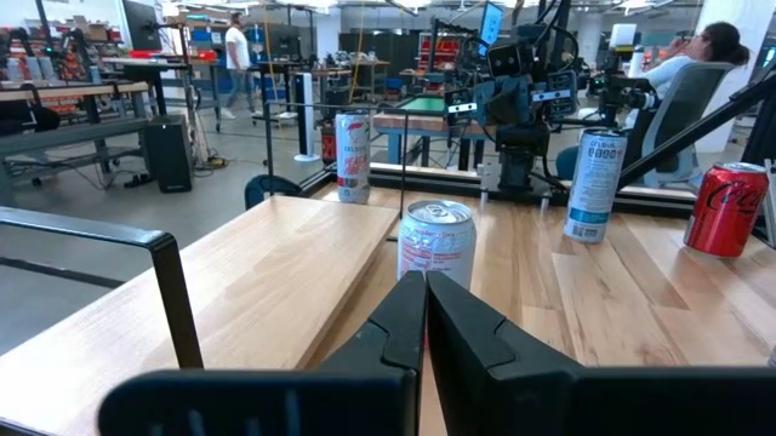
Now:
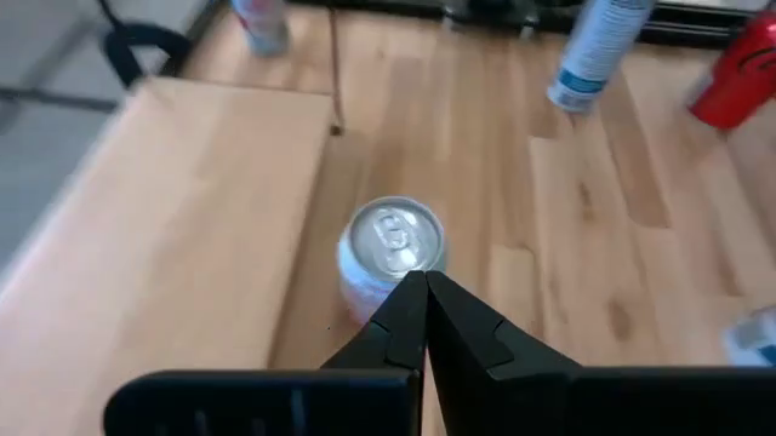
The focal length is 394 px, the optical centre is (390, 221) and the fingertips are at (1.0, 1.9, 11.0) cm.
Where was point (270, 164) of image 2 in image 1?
[348, 232]
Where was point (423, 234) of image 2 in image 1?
[459, 210]
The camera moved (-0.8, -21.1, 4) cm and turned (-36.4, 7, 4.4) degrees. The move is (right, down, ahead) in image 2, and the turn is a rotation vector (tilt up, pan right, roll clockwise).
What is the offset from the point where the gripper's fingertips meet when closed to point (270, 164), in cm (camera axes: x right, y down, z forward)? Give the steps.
Match in image 1: (348, 232)
Lens distortion: small
With the camera's turn undone = (348, 232) rotated by (36.4, -7, -4.4) degrees = (272, -50)
Disparity in y = -50 − 164 = -214 px
Pixels from centre = -50 − 221 = -271 px
Depth = (focal length × move down − pixels from centre × move ahead) / disparity = (394 × (-21.1) − (-271) × 4) / (-214) = (-8313.4 − (-1084)) / (-214) = -7229.4 / (-214) = 33.8 cm
Right of the camera = (x − centre x) × depth / focal length = (270 − 390) × 33.8 / 394 = -10.3 cm
Down from the camera = (y − centre y) × depth / focal length = (164 − 221) × 33.8 / 394 = -4.9 cm
Offset = (right, down, depth) − fingertips = (-10.3, -4.9, 33.8) − (1.0, 1.9, 11.0) = (-11.3, -6.8, 22.8) cm
If I closed now, would that point be between the fingertips? no
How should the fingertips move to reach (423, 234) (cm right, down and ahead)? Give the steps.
Match in image 1: (459, 210)
Lens distortion: small
With the camera's turn undone = (459, 210) rotated by (36.4, -7, -4.4) degrees = (407, -90)
Disparity in y = -90 − 234 = -324 px
Pixels from centre = -90 − 221 = -311 px
Depth = (focal length × move down − pixels from centre × move ahead) / disparity = (394 × (-21.1) − (-311) × 4) / (-324) = (-8313.4 − (-1244)) / (-324) = -7069.4 / (-324) = 21.8 cm
Right of the camera = (x − centre x) × depth / focal length = (423 − 390) × 21.8 / 394 = 1.8 cm
Down from the camera = (y − centre y) × depth / focal length = (234 − 221) × 21.8 / 394 = 0.7 cm
Offset = (right, down, depth) − fingertips = (1.8, 0.7, 21.8) − (1.0, 1.9, 11.0) = (0.8, -1.2, 10.8) cm
If I closed now, would that point be between the fingertips? no
